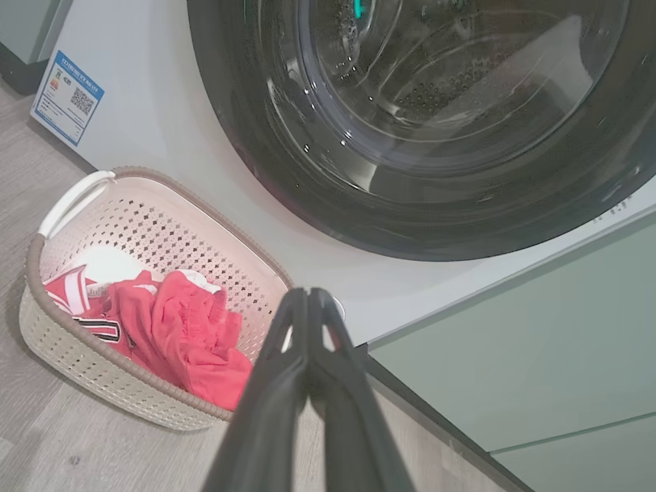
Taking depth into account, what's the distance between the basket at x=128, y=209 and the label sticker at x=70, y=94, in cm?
Looks like 17.3 centimeters.

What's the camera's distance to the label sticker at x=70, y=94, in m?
Roughly 0.514 meters.

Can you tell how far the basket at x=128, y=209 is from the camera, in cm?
Maybe 51.8 centimeters.

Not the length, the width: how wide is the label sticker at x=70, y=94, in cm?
It's about 7.6 centimeters across.

